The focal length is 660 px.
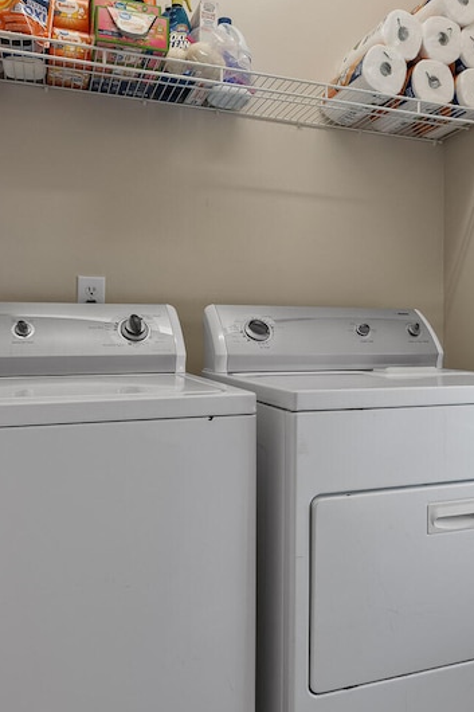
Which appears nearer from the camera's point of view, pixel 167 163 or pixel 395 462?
pixel 395 462

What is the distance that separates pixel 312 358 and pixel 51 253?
80 cm

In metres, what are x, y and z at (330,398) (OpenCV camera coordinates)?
(0.18, 0.08, 1.28)

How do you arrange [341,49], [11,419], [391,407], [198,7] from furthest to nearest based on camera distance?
[341,49] > [198,7] > [391,407] > [11,419]

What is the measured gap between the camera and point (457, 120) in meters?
1.99

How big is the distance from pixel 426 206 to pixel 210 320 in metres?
1.00

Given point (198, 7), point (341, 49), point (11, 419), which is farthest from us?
point (341, 49)

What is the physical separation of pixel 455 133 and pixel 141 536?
177 cm

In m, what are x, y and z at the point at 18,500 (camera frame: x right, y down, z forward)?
(-0.36, 0.24, 1.11)

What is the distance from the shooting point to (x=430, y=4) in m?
1.96

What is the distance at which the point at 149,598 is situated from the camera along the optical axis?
47.2 inches

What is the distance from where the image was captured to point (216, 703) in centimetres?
126

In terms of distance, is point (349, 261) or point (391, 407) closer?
point (391, 407)

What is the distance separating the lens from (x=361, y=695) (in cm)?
133

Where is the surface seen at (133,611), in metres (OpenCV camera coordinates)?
(-0.18, 0.45, 1.19)

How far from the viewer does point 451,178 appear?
7.52 ft

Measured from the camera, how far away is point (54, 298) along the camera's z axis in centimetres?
188

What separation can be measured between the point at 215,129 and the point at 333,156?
423 mm

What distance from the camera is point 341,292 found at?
2.20 metres

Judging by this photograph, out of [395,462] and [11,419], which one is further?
[395,462]

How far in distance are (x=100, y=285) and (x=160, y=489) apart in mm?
878

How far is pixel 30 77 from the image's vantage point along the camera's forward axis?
1.75m

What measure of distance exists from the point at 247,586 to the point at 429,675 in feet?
1.47
